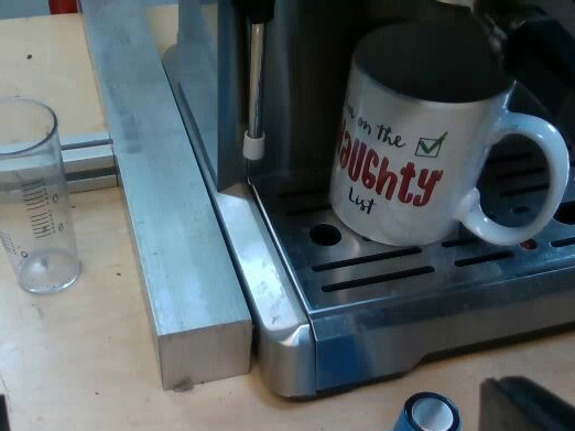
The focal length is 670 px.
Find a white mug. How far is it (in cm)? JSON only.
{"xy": [425, 107], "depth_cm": 31.1}
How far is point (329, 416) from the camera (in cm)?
37.2
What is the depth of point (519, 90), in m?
0.424
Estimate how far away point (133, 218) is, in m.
0.401
